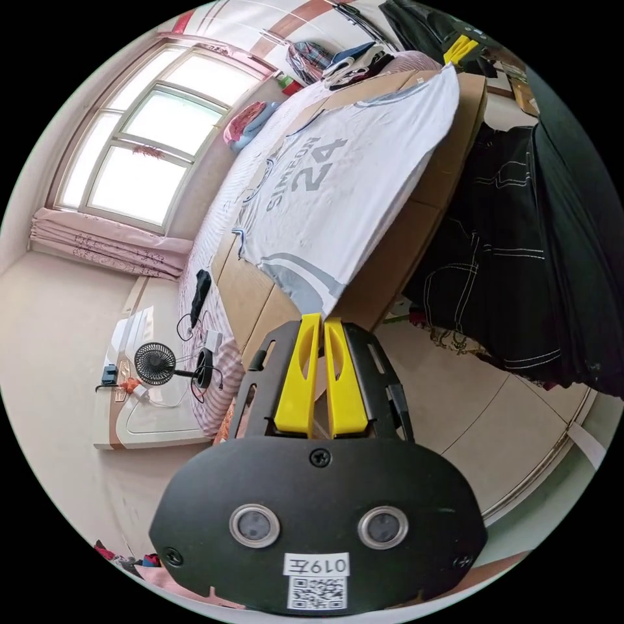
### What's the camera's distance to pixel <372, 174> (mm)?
249 mm

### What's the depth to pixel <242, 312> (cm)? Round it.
49 cm

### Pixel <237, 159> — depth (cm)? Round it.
137 cm

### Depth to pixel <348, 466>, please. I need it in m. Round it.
0.04 m

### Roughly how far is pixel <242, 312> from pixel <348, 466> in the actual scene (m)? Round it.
0.50 m

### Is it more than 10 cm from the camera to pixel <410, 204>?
yes

